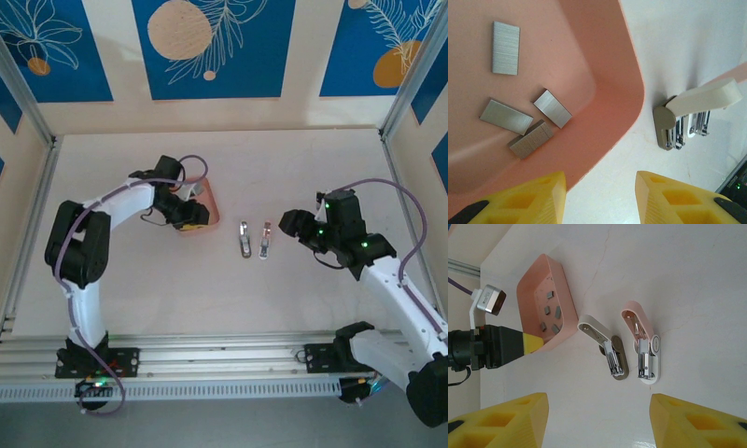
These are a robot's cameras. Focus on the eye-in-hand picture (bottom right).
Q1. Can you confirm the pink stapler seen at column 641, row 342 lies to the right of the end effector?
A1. yes

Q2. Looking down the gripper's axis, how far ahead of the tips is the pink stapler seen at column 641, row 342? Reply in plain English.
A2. In the pointing direction, the distance still to close between the jaws and the pink stapler seen at column 641, row 342 is 141 millimeters.

